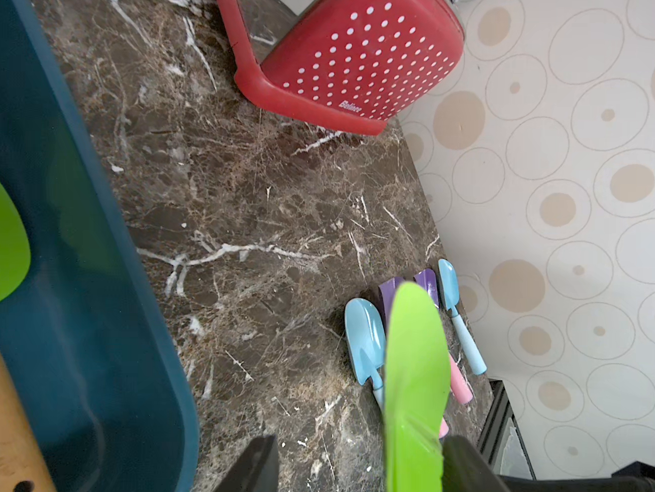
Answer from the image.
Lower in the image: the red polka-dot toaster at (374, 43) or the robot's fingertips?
In the image, the robot's fingertips appear lower than the red polka-dot toaster at (374, 43).

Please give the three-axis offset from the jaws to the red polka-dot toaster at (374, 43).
Head 0.6in right, 4.6in up and 12.9in forward.

